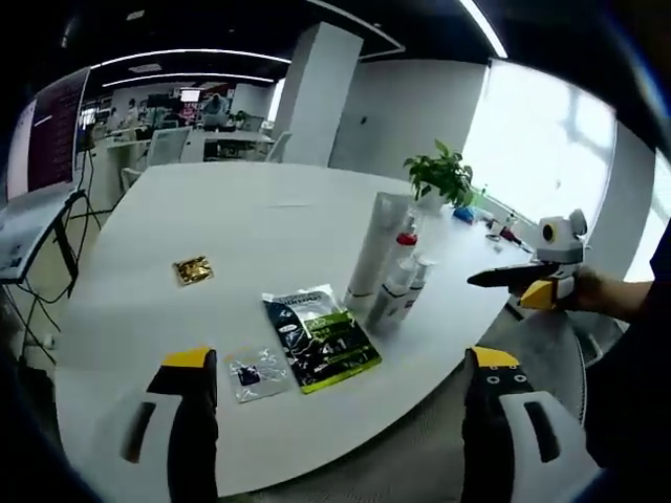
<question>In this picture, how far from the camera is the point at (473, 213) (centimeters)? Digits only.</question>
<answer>111.0</answer>
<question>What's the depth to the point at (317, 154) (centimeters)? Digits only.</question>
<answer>298.7</answer>
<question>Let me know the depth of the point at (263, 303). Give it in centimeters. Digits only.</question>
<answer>30.3</answer>
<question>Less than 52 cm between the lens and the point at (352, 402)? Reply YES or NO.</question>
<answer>YES</answer>
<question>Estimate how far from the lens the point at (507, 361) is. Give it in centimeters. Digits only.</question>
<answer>6.9</answer>
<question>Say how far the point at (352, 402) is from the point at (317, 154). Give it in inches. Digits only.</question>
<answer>126.4</answer>
